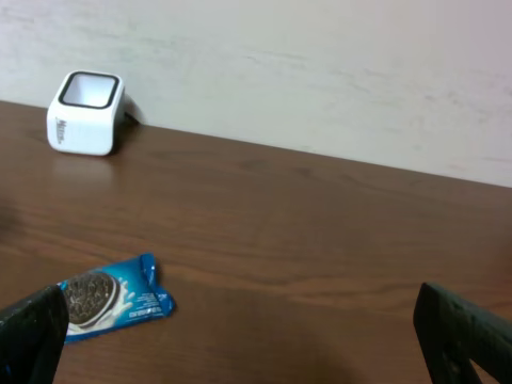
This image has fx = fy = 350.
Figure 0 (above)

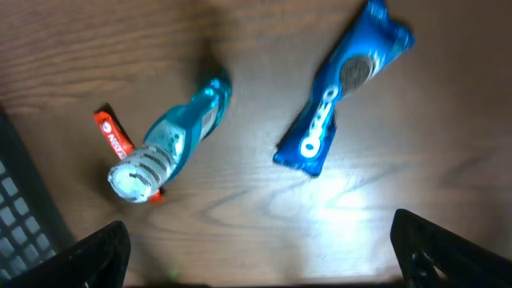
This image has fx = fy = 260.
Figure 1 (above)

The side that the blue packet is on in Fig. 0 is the left.
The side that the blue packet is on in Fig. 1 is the right.
